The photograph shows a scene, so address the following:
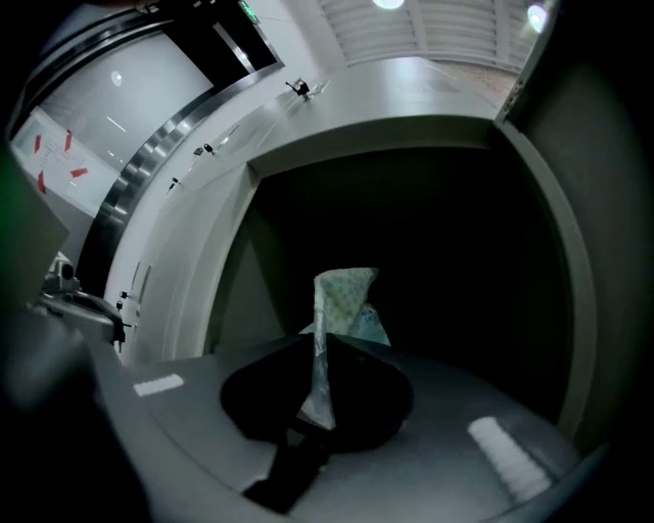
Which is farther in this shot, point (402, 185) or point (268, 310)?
point (268, 310)

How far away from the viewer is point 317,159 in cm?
13.8

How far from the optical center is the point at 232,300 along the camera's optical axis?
6.07 inches

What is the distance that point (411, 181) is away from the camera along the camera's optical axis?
5.54 inches

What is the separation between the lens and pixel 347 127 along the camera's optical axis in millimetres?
108

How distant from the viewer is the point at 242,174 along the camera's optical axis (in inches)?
5.98

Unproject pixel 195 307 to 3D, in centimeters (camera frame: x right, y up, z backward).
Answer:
(-12.0, -4.4, -11.3)

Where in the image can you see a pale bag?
(342, 297)

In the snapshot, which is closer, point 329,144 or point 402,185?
point 329,144

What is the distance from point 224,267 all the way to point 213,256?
0.02 m

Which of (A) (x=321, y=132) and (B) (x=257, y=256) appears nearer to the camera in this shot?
(A) (x=321, y=132)

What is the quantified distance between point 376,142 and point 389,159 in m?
0.02

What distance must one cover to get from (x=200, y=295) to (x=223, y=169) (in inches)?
7.63

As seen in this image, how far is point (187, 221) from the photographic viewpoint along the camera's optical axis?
17.7 cm

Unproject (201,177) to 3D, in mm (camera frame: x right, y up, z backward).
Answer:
(-260, 171, -245)

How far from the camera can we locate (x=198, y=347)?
108mm

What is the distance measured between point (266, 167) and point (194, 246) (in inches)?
4.67

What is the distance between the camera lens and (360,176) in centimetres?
15.1
